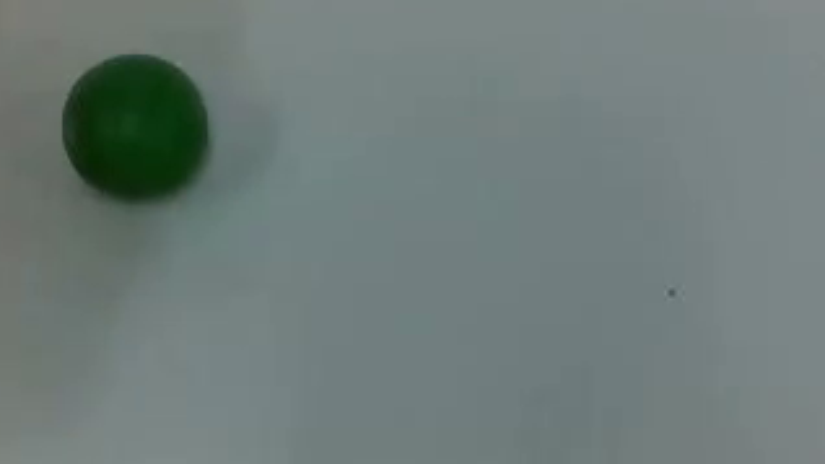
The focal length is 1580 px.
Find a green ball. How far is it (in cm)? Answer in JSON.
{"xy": [136, 117], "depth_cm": 47.1}
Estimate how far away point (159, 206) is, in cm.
49.9
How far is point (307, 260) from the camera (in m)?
0.487
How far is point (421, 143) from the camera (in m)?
0.504
